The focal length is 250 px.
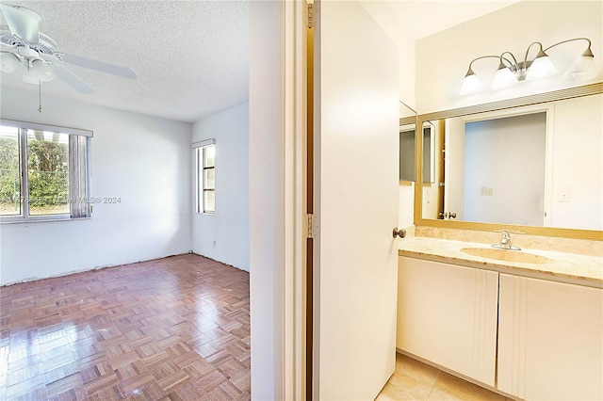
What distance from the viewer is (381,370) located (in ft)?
4.67

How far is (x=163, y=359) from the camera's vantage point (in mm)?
1804

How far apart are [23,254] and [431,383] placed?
4.64m

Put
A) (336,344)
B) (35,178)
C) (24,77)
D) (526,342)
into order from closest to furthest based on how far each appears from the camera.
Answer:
(336,344), (526,342), (24,77), (35,178)

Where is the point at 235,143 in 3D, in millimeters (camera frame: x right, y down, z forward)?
(-1014, -871, 3871)

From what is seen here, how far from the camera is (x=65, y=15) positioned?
1.79 metres

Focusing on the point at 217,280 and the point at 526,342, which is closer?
the point at 526,342

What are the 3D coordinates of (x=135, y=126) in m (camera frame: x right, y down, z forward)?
(-2.67, -1.19, 4.07)

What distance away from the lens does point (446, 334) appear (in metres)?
1.51

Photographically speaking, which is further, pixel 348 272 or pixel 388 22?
pixel 388 22

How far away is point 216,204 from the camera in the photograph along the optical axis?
4270 millimetres

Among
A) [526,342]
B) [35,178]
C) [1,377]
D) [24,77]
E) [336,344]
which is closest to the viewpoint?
[336,344]

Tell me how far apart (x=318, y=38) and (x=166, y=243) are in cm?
455

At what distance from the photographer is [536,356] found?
1.26 m

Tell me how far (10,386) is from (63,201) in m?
2.74

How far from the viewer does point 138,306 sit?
2643mm

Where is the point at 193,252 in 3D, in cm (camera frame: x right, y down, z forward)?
(-205, 99, 481)

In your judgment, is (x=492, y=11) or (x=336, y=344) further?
(x=492, y=11)

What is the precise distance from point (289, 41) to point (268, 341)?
110 centimetres

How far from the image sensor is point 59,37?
2.02 meters

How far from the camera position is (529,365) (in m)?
1.27

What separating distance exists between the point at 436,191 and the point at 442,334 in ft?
3.47

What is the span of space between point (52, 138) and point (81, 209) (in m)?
1.01
